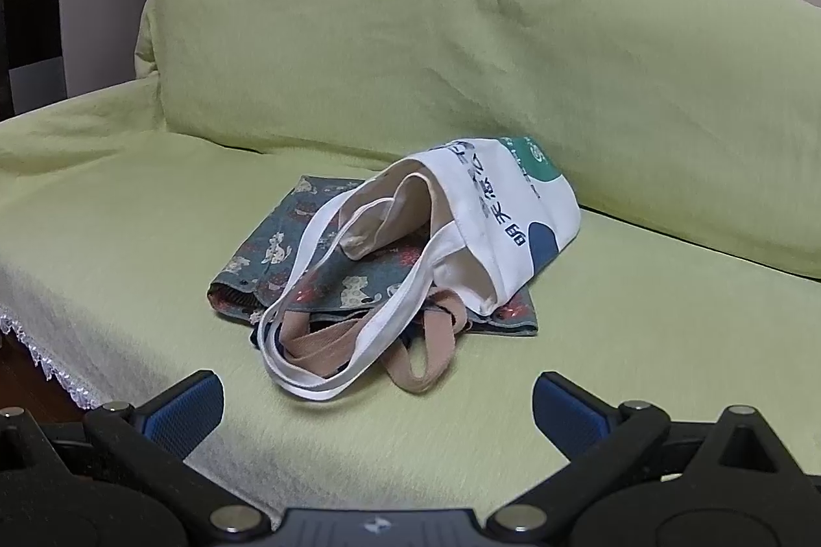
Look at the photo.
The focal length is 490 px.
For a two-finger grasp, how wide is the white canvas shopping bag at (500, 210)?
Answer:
0.166 metres.
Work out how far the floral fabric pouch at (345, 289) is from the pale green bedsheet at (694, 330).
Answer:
0.395 metres.
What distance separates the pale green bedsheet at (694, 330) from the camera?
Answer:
0.472 metres.
